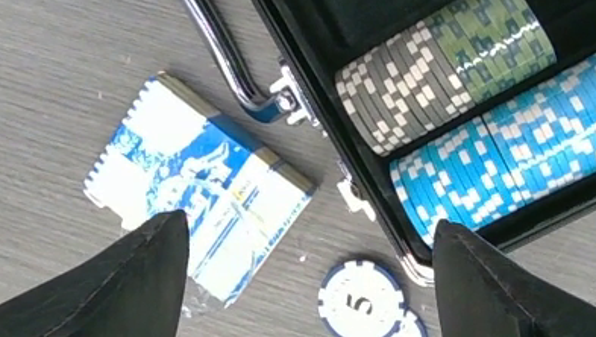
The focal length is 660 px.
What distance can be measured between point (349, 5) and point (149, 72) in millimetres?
103

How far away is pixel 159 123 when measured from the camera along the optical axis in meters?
0.30

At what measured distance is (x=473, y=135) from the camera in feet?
0.81

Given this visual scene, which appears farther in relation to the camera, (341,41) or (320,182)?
(320,182)

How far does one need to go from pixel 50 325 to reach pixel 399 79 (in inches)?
7.17

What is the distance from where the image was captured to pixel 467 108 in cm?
25.1

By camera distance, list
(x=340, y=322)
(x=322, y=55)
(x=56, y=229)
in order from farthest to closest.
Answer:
(x=56, y=229), (x=340, y=322), (x=322, y=55)

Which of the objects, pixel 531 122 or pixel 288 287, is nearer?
pixel 531 122

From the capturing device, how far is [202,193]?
0.971 feet

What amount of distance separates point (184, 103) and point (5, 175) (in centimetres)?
12.0

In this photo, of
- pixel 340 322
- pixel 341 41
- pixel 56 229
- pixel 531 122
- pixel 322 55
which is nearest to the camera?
pixel 531 122

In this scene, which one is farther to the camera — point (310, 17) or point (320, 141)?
point (320, 141)

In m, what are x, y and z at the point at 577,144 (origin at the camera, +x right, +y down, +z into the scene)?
(0.101, -0.009, 0.234)

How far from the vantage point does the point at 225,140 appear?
11.49 inches

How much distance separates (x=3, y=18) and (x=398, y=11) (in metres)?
0.20

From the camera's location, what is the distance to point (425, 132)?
0.851 feet

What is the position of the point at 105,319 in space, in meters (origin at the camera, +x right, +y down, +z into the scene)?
(-0.028, 0.022, 0.095)

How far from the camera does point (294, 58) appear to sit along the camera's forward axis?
26.4 cm

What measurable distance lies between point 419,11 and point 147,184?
143 mm

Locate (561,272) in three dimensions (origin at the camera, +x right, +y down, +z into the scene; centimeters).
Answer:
(11.8, 4.6, 28.9)

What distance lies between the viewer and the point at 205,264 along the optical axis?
0.30 m

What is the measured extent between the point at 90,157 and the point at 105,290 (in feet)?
0.81

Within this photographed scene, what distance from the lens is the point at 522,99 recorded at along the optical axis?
0.25 m
